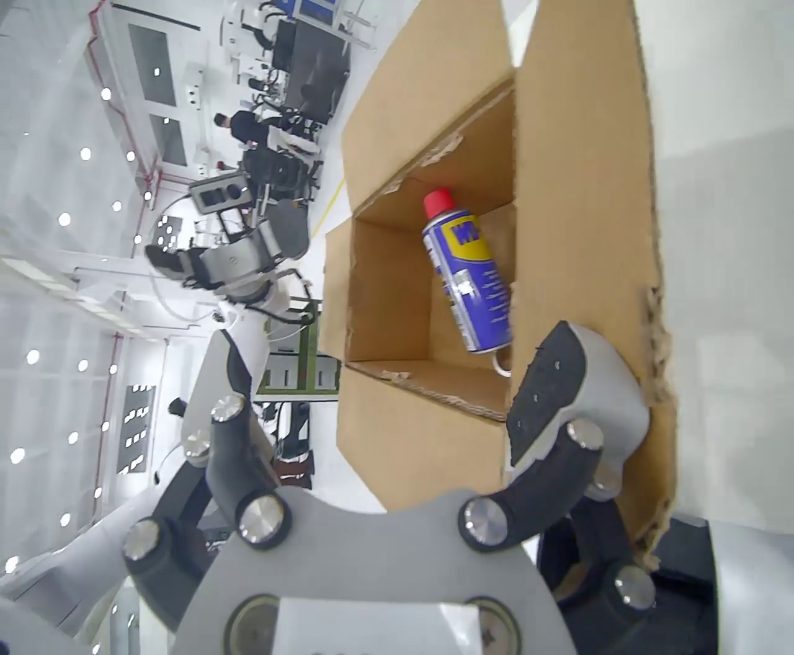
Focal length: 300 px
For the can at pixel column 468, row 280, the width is 6 cm.
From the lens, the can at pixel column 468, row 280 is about 33 cm away.
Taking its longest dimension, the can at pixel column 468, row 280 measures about 20 cm.
